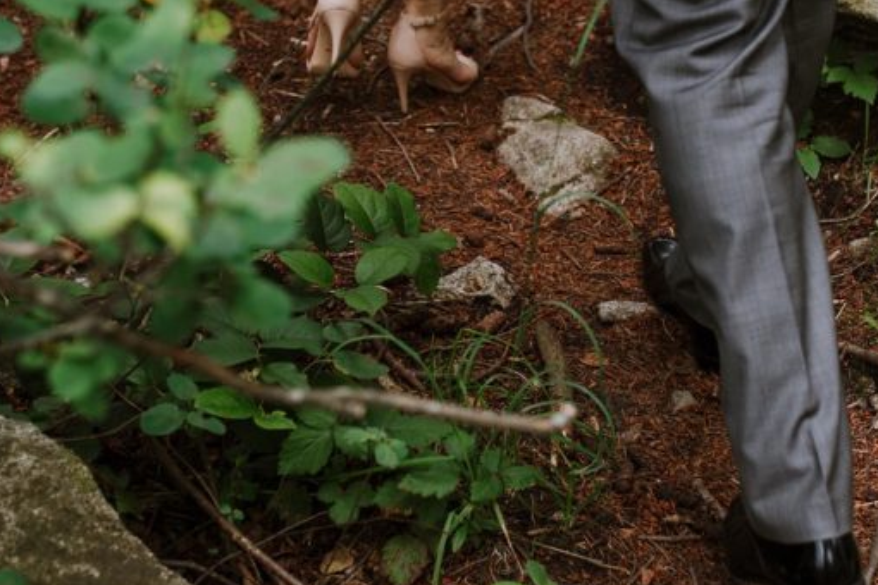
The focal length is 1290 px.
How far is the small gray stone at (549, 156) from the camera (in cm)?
279.1
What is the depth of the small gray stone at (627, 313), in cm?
244.1
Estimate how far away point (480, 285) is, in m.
2.387
